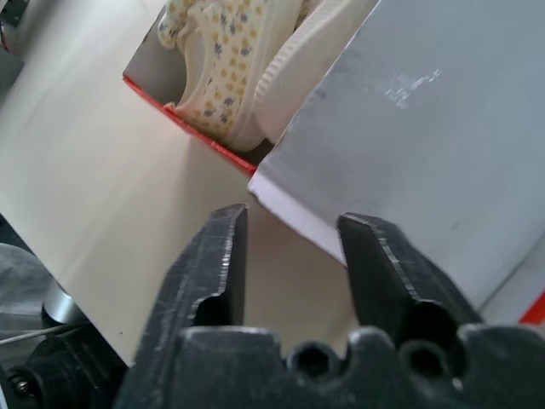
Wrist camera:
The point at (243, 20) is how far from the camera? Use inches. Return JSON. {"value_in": 8.0}
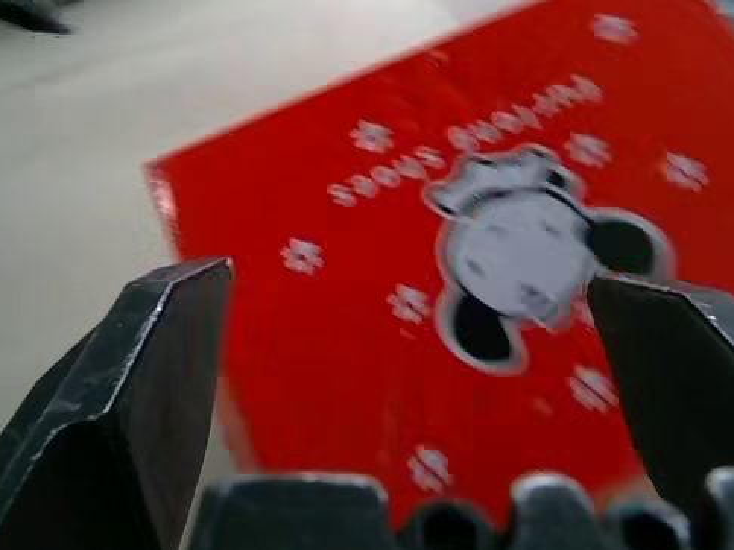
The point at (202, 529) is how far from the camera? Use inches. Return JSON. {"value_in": 2.0}
